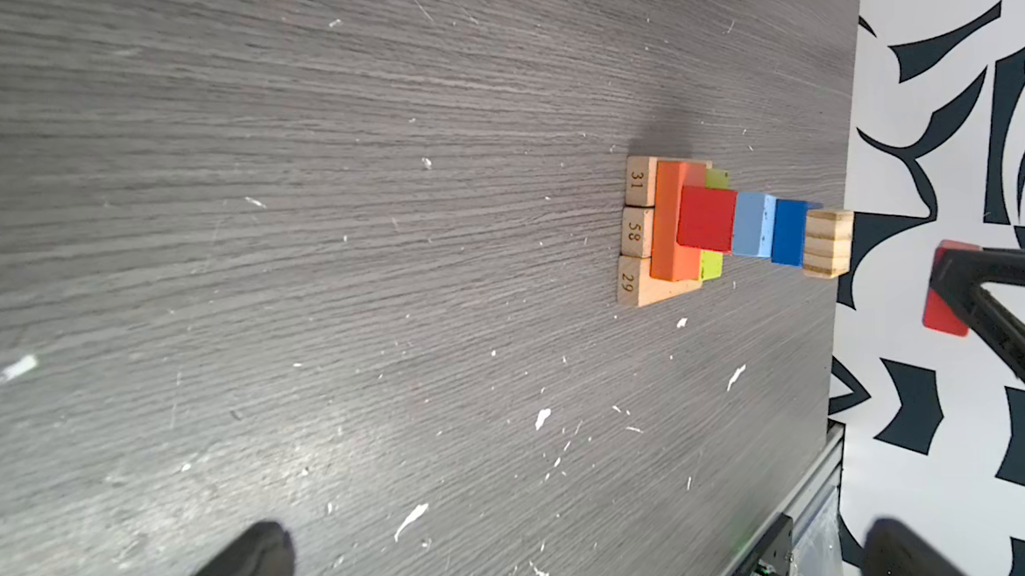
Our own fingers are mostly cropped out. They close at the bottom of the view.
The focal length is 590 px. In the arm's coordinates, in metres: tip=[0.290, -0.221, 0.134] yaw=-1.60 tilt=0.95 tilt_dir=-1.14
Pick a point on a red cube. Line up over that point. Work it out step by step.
Red cube: pixel (942, 318)
Going straight down, the gripper lands at: (236, 386)
Gap right in the image ~ 0.184 m
Gap up in the image ~ 0.004 m
Image right, in the arm's axes = (cos(yaw), sin(yaw)) = (cos(-1.60), sin(-1.60)) = (-0.029, -1.000)
Image up, in the arm's axes = (-sin(yaw), cos(yaw)) = (1.000, -0.029)
Move = gap right * image right + gap up * image up = 0.184 * (-0.029, -1.000) + 0.004 * (1.000, -0.029) = (-0.001, -0.184) m
New position = tip + move = (0.290, -0.221) + (-0.001, -0.184) = (0.289, -0.405) m
Length of the move = sqrt((-0.001)**2 + (-0.184)**2) = 0.184 m
Lined up before the move (within 0.02 m)? 0.184 >= 0.02, so no
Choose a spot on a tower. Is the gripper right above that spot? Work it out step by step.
Tower: pixel (709, 228)
Going straight down, the gripper lands at: (236, 386)
Gap right in the image ~ 0.207 m
Gap up in the image ~ 0.027 m
Image right, in the arm's axes = (cos(yaw), sin(yaw)) = (cos(-1.60), sin(-1.60)) = (-0.029, -1.000)
Image up, in the arm's axes = (-sin(yaw), cos(yaw)) = (1.000, -0.029)
Move = gap right * image right + gap up * image up = 0.207 * (-0.029, -1.000) + 0.027 * (1.000, -0.029) = (0.021, -0.208) m
New position = tip + move = (0.290, -0.221) + (0.021, -0.208) = (0.311, -0.429) m
Length of the move = sqrt(0.021**2 + (-0.208)**2) = 0.209 m
Lined up (within 0.02 m)? 0.209 >= 0.02, so no
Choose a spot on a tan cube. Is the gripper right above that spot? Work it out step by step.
Tan cube: pixel (827, 243)
Going straight down, the gripper lands at: (236, 386)
Gap right in the image ~ 0.215 m
Gap up in the image ~ 0.023 m
Image right, in the arm's axes = (cos(yaw), sin(yaw)) = (cos(-1.60), sin(-1.60)) = (-0.029, -1.000)
Image up, in the arm's axes = (-sin(yaw), cos(yaw)) = (1.000, -0.029)
Move = gap right * image right + gap up * image up = 0.215 * (-0.029, -1.000) + 0.023 * (1.000, -0.029) = (0.017, -0.216) m
New position = tip + move = (0.290, -0.221) + (0.017, -0.216) = (0.307, -0.437) m
Length of the move = sqrt(0.017**2 + (-0.216)**2) = 0.217 m
Lined up (within 0.02 m)? 0.217 >= 0.02, so no
